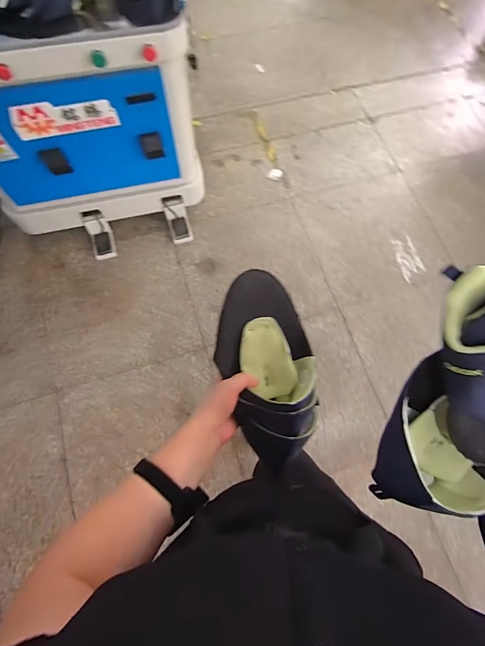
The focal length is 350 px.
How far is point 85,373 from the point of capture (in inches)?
56.07

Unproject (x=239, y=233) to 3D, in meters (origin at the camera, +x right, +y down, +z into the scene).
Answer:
(-0.015, -0.418, 1.641)

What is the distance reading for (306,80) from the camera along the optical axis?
6.616 ft

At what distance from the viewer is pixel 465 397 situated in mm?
345

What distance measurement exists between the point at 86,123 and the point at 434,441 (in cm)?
122.9

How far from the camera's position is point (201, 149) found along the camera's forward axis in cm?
180.4

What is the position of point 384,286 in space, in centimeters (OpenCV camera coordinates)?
(64.2, -16.4, 158.2)

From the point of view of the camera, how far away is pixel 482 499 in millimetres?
380

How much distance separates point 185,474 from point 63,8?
1.130 metres

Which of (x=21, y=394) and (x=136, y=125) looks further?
(x=21, y=394)

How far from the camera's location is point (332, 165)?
1845mm

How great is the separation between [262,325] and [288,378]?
90mm

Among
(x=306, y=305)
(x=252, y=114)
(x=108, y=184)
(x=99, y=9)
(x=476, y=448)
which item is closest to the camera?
(x=476, y=448)

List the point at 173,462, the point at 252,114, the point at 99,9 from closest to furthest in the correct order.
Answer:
the point at 173,462 → the point at 99,9 → the point at 252,114

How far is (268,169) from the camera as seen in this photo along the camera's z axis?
1794mm

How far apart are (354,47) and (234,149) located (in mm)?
1000

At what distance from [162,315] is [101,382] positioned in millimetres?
359

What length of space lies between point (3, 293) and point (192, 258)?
80.6 cm

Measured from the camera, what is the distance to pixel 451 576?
1214 mm

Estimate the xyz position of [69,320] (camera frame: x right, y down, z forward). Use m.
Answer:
(-0.723, -0.012, 1.486)

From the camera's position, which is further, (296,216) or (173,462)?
(296,216)

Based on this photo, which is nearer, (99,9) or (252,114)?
(99,9)

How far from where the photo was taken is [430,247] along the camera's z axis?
168.6 centimetres
